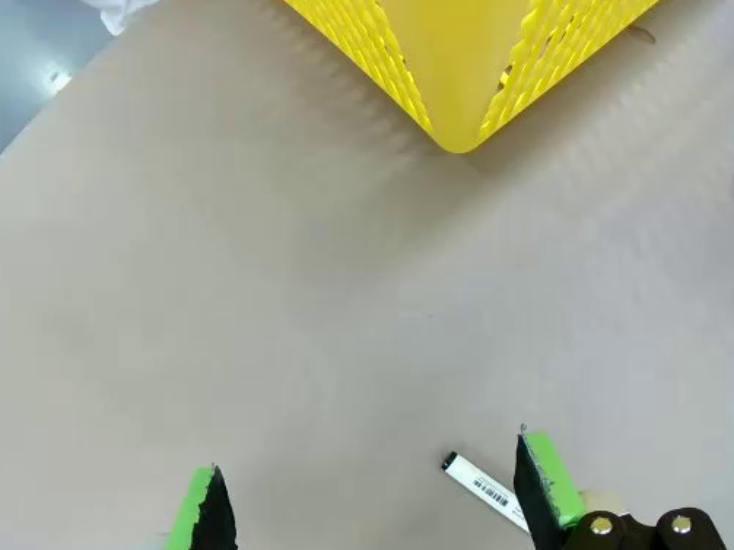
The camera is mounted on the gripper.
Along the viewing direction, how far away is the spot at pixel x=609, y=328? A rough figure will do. Along the camera's viewing axis, the spot at pixel x=609, y=328 is 23 cm out.
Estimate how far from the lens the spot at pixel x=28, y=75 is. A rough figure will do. The camera's distance to the spot at pixel x=28, y=75 comes out to 145 cm.
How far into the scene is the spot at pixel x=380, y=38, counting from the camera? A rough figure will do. From the lens, the spot at pixel x=380, y=38 is about 18 cm away.
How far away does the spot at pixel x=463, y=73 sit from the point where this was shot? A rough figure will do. The depth of the spot at pixel x=463, y=73 is 16 cm.
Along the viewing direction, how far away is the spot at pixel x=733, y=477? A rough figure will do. The camera's distance to the spot at pixel x=733, y=477 comes out to 21 cm.
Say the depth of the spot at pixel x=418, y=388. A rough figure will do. The spot at pixel x=418, y=388 appears at a camera distance of 24 cm.
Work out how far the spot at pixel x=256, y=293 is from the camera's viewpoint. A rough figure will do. The range from the camera to the spot at pixel x=256, y=293 is 26 cm.
